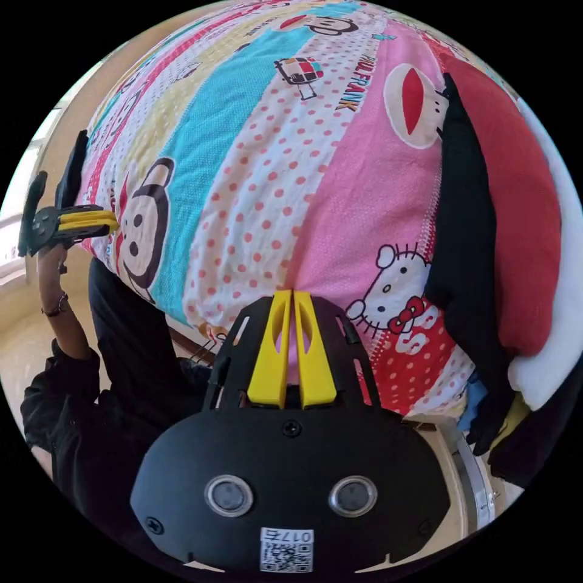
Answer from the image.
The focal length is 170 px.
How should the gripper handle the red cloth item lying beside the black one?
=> Pinch a fold of it gently and lift slowly so it doesn't drag the neighbouring clothes along.
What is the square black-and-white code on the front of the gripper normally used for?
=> Being scanned to identify something
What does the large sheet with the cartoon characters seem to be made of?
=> It seems to be made of soft woven fabric.
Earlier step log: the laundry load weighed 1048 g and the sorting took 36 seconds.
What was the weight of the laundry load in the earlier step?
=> 1048 g
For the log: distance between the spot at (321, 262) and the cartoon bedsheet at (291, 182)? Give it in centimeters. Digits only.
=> 10
